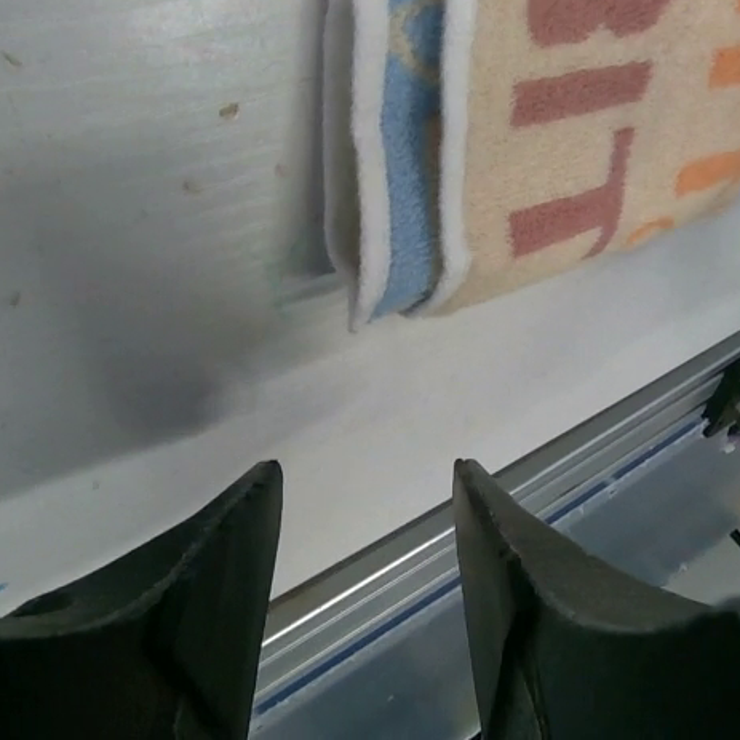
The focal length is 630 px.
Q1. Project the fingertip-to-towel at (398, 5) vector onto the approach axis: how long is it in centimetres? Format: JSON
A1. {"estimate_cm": 3.2}

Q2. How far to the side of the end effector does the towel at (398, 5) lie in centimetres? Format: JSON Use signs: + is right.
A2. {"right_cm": 0.8}

